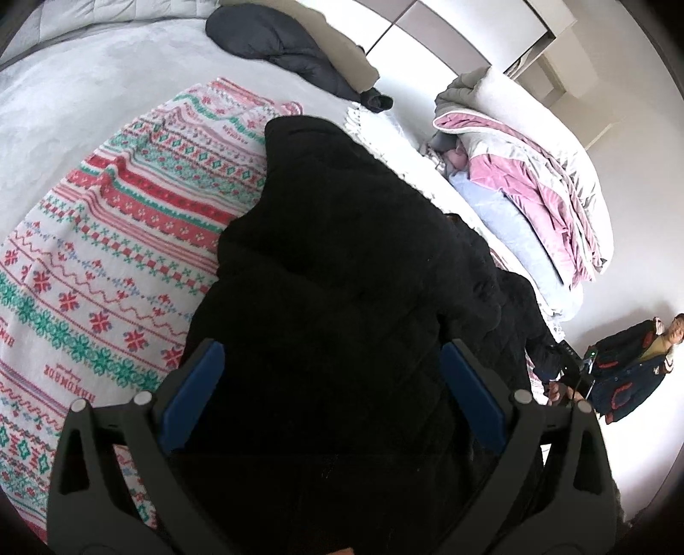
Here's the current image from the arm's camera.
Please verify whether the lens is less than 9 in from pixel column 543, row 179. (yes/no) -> No.
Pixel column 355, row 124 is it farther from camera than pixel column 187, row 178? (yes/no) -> Yes.
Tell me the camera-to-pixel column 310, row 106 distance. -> 18.5 in.
